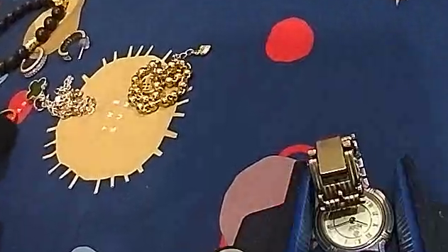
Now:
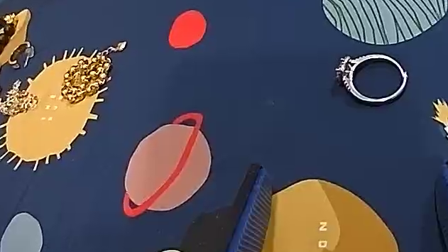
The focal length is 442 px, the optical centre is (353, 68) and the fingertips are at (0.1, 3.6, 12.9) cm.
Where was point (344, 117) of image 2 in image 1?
out of view
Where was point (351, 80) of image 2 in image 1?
out of view
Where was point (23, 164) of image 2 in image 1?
[80, 183]
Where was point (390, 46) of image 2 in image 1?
out of view
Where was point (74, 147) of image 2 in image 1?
[148, 170]
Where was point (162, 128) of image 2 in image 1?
[265, 160]
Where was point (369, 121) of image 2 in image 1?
out of view
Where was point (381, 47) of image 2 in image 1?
out of view
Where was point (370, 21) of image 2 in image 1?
out of view
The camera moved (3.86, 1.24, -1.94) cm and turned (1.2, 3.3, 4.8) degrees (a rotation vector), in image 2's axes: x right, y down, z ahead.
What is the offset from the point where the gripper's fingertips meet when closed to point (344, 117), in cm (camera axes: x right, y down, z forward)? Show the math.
Same point in image 1: out of view, so can't triangulate
Depth ≈ 14.5 cm
Right of the camera = (x - centre x) * depth / focal length = (344 - 353) * 14.5 / 442 = -0.3 cm
Down from the camera = (y - centre y) * depth / focal length = (117 - 68) * 14.5 / 442 = 1.6 cm
Offset = (right, down, depth) - fingertips = (-0.3, 1.6, 14.5) - (0.1, 3.6, 12.9) = (-0.4, -2.0, 1.6) cm
Would the fingertips close on that exact spot? no
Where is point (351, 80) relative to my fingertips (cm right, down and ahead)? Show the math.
Same point in image 1: out of view, so can't triangulate
Depth ≈ 15.3 cm
Right of the camera = (x - centre x) * depth / focal length = (351 - 353) * 15.3 / 442 = -0.1 cm
Down from the camera = (y - centre y) * depth / focal length = (80 - 68) * 15.3 / 442 = 0.4 cm
Offset = (right, down, depth) - fingertips = (-0.1, 0.4, 15.3) - (0.1, 3.6, 12.9) = (-0.2, -3.2, 2.4) cm
Would the fingertips close on that exact spot? no
